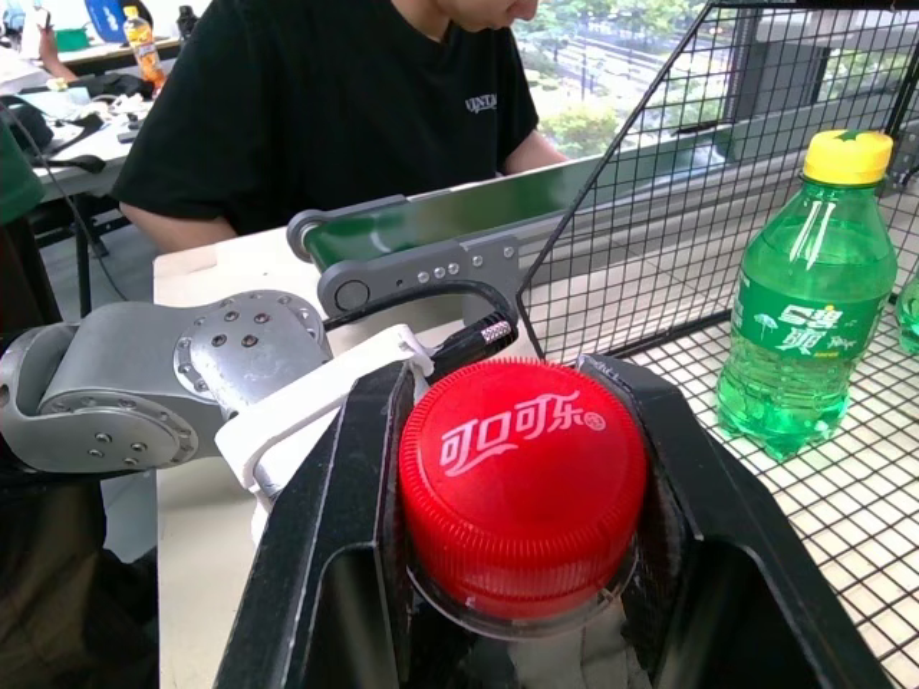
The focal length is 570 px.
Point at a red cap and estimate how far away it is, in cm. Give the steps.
Location: (521, 485)
Edge pixels: (523, 359), (523, 620)
Size in the image = 620 − 359 = 261 px
True size ≈ 3.3 cm
Distance from the camera = focal length × true size ÷ size in the image = 570 × 3.3 ÷ 261 = 7.2 cm
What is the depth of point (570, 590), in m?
0.07
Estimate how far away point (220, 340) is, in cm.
20.4
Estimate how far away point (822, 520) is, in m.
0.26
